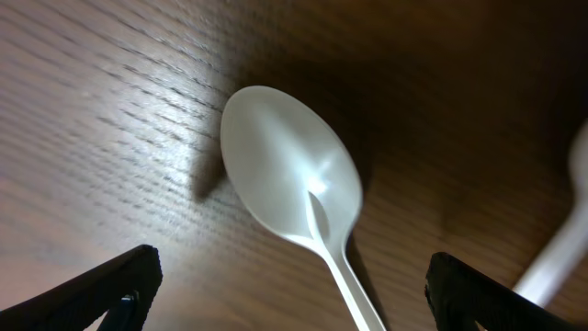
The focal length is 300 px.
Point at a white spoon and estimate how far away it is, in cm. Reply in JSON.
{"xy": [288, 164], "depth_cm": 9.7}
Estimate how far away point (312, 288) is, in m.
0.128
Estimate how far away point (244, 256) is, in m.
0.122
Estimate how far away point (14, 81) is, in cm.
9.3
